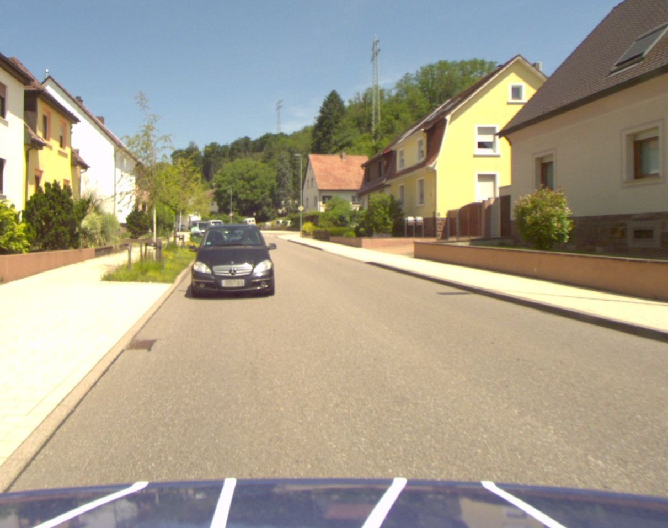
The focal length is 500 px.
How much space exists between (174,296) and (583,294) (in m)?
8.73

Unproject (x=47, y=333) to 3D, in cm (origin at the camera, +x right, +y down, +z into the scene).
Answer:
(-430, 106, 689)

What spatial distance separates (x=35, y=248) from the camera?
1528 centimetres

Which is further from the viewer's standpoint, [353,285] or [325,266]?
[325,266]

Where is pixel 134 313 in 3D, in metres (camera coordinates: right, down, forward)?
(-3.73, 0.93, 8.83)

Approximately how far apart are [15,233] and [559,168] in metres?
17.2

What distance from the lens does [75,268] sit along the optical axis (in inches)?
612

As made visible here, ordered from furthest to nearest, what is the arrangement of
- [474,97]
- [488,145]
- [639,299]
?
[488,145] > [474,97] > [639,299]

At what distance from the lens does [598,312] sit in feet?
31.4

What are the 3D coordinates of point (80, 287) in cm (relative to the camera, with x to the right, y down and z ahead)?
(-640, 61, 1169)

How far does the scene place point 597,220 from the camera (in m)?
16.9

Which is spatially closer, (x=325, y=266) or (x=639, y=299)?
(x=639, y=299)

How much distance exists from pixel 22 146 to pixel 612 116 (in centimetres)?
1998

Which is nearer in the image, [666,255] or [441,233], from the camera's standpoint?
[666,255]

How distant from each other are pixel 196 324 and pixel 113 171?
95.5 feet

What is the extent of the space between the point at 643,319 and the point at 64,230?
15.1 m

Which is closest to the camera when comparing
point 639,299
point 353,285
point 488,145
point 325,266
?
point 639,299

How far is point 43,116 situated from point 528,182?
786 inches

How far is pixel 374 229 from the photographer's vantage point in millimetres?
32183

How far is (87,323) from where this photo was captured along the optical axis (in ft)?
25.4

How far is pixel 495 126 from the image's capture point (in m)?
29.4

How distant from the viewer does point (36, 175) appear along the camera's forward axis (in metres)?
19.1

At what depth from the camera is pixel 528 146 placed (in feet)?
66.3
